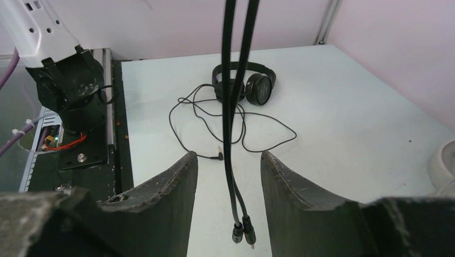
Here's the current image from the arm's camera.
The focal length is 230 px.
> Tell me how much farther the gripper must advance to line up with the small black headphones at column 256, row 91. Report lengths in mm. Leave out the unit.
294
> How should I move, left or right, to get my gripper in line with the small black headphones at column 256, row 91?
right
